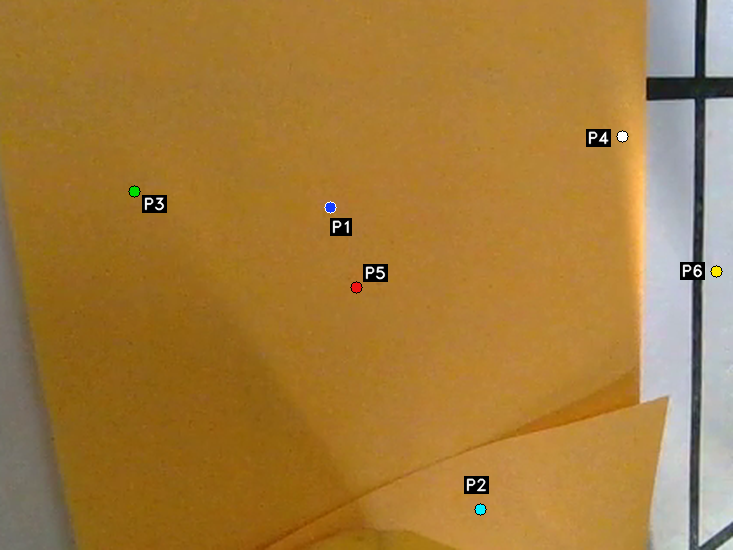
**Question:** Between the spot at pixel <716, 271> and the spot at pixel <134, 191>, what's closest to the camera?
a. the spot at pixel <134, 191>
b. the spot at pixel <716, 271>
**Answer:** a.

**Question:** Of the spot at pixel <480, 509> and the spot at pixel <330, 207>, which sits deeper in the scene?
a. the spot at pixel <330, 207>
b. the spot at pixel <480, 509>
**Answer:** b.

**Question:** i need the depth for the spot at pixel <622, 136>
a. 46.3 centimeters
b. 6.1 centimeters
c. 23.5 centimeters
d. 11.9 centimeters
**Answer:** d.

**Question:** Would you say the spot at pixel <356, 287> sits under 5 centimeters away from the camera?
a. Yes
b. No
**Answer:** b.

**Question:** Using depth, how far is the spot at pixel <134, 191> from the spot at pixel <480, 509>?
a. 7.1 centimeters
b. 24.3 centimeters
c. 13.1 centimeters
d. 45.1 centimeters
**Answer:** a.

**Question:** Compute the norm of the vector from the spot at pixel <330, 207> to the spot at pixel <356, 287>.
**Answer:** 1.1 centimeters.

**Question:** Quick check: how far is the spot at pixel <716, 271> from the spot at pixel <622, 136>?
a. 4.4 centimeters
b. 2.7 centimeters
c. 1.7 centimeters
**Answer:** a.

